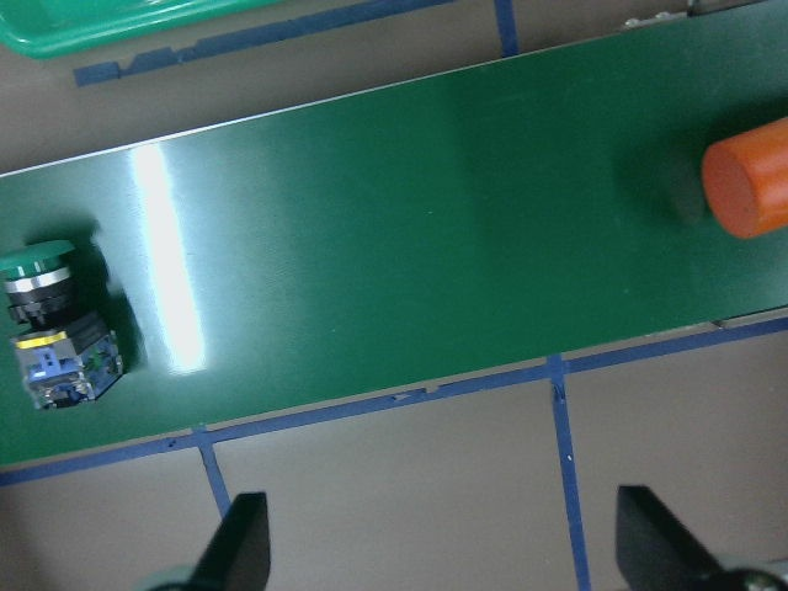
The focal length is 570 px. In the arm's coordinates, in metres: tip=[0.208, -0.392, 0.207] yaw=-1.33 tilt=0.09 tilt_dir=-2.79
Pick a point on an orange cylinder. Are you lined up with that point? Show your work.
Orange cylinder: at (745, 166)
Where the gripper would land: (416, 350)
Gap right in the image ≈ 0.143 m
Gap up in the image ≈ 0.089 m
Image right, in the arm's axes = (cos(yaw), sin(yaw)) = (cos(-1.33), sin(-1.33)) = (0.238, -0.971)
Image up, in the arm's axes = (-sin(yaw), cos(yaw)) = (0.971, 0.238)
Move = gap right · image right + gap up · image up = 0.143 · (0.238, -0.971) + 0.089 · (0.971, 0.238) = (0.120, -0.118) m
Goal = tip + move = (0.208, -0.392) + (0.120, -0.118) = (0.328, -0.510) m
Distance to move = √(0.120² + (-0.118)²) = 0.168 m
Lined up (within 0.02 m)? 0.168 ≥ 0.02, so no
